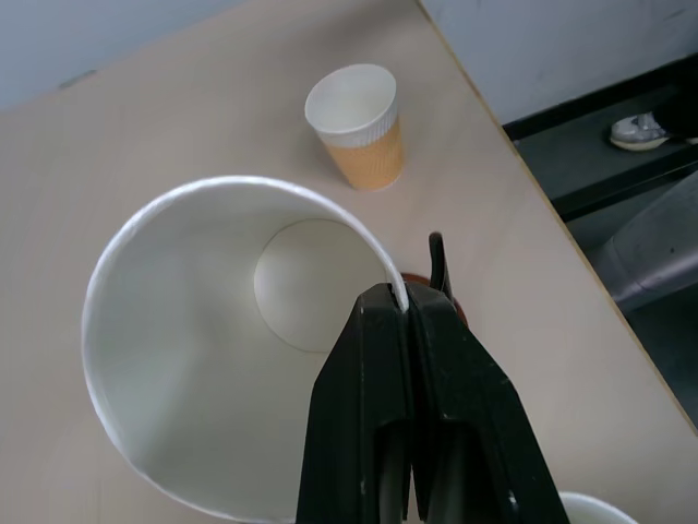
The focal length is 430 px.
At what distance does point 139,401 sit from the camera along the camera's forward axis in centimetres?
9.6

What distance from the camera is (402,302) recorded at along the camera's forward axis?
81 mm

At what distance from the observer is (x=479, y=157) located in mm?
360

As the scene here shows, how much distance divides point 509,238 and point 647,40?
104.2cm

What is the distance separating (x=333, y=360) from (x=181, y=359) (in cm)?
6.6

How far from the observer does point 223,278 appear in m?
0.141

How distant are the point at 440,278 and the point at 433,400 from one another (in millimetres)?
122

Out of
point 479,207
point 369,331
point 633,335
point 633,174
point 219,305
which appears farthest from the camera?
point 633,174

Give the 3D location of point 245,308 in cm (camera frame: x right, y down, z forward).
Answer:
(-3.8, 1.6, 15.6)

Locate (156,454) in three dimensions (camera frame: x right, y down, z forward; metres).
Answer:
(-0.041, 0.041, 0.090)

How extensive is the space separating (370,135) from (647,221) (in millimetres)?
343

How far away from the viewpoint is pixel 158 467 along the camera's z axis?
8.7cm

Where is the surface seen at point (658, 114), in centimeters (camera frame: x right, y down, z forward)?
(75.4, -36.5, 103.4)

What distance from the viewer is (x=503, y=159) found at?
35.4 centimetres

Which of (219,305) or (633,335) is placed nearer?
(219,305)

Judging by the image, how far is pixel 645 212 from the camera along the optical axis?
1.535ft

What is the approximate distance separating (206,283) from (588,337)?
0.254 m

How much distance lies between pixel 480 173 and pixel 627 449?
21.9 cm

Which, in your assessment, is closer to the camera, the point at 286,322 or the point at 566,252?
the point at 286,322

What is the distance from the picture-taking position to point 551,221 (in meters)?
0.321

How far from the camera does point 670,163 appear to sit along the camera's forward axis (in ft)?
3.345

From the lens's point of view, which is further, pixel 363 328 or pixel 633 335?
pixel 633 335

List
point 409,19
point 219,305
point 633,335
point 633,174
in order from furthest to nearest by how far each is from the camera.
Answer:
point 633,174
point 409,19
point 633,335
point 219,305
